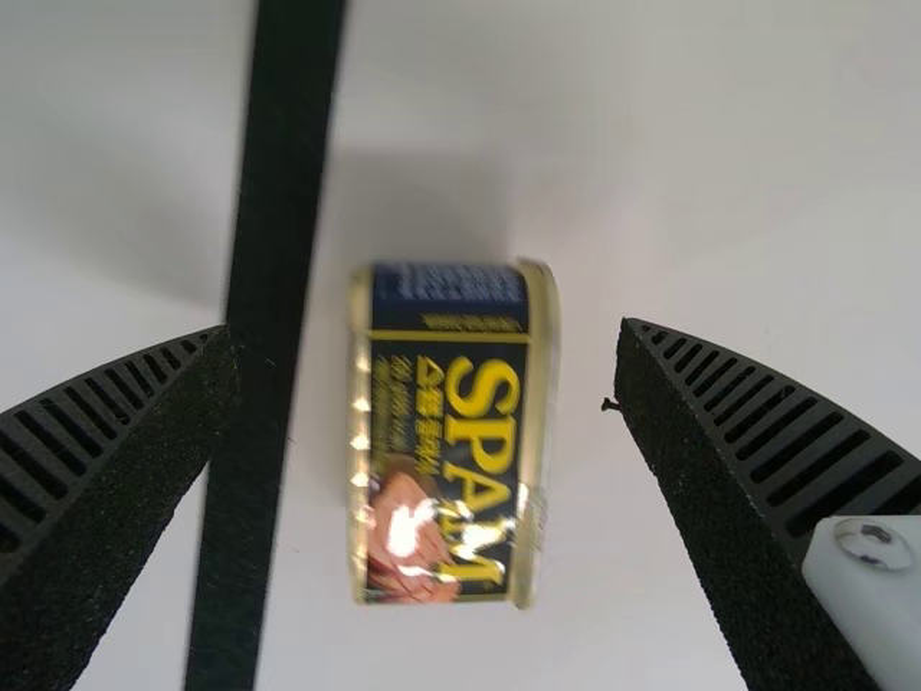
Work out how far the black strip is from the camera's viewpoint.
15.6cm
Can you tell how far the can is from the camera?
12.6cm
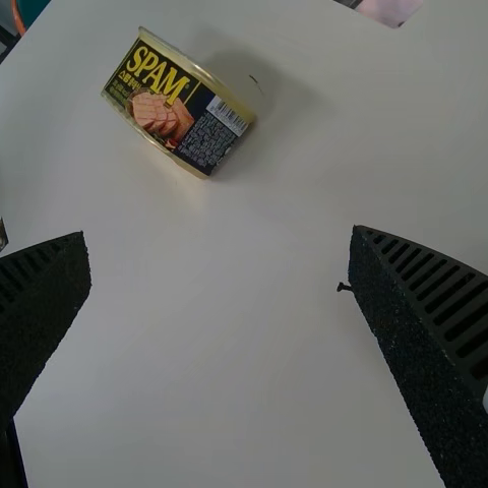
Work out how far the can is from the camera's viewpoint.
22.0cm
